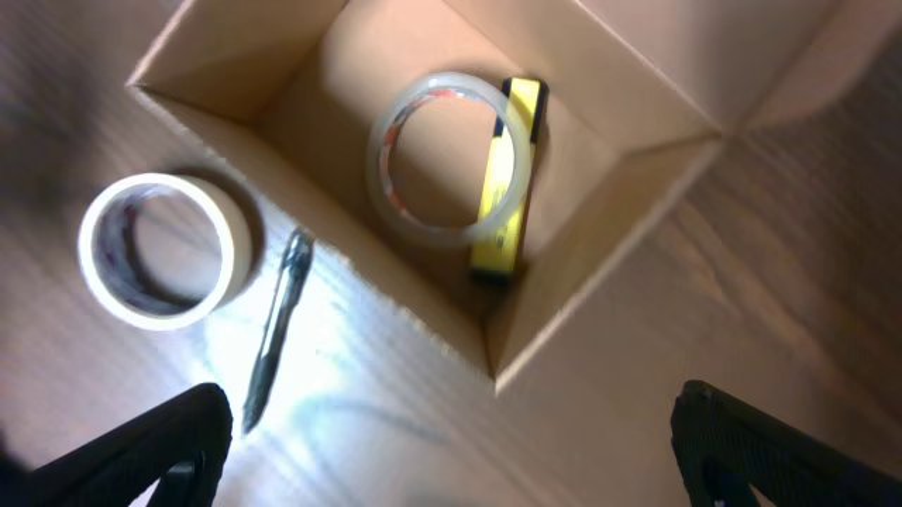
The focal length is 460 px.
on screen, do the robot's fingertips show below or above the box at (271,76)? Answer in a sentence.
In the photo, the robot's fingertips are below the box at (271,76).

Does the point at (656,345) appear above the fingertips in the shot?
Yes.

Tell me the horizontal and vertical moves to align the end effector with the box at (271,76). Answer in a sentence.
In the plane at right angles to the fingers, the tool must move to align with the box by 9.8 centimetres left and 5.5 centimetres up.

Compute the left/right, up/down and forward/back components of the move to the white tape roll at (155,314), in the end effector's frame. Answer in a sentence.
Move the gripper 17.8 centimetres left, 7.9 centimetres down and 16.2 centimetres forward.

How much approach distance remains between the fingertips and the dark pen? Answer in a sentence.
Only counting the approach direction, the dark pen is forward of the fingertip plane by 18.4 centimetres.

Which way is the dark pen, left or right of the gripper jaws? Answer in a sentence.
For alignment with the dark pen, the direction of travel is left.

